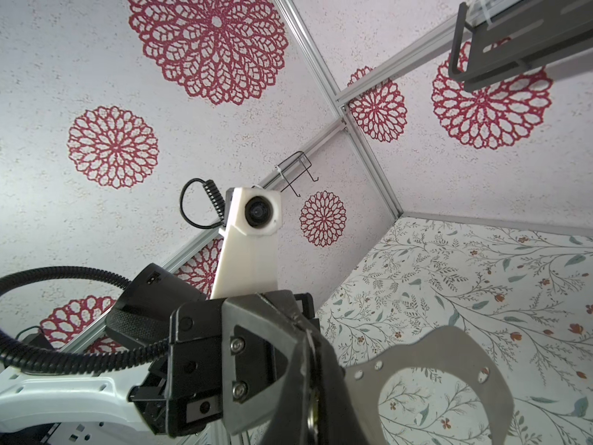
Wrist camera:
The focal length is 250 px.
If I'm looking through this camera, how far away is pixel x=203, y=367? Use a full sentence. Pixel x=203, y=367 lies at roughly 0.153 m from the camera.
Determine whether pixel x=453, y=132 is positioned farther from the camera than pixel x=312, y=340. Yes
depth from camera for pixel x=442, y=294
Use a full sentence. In camera coordinates, pixel x=442, y=294 has a depth of 0.517 m.
Would you say pixel x=458, y=420 lies more than 0.2 m from where the camera is? Yes
From where this photo was taken, how far away is pixel x=138, y=124? Use a full sentence. The camera sees pixel x=138, y=124 at a depth of 0.602 m.
how far pixel x=453, y=132 from pixel x=312, y=340
Use a full sentence. The actual distance between pixel x=453, y=132 and pixel x=312, y=340 is close to 0.612 m.
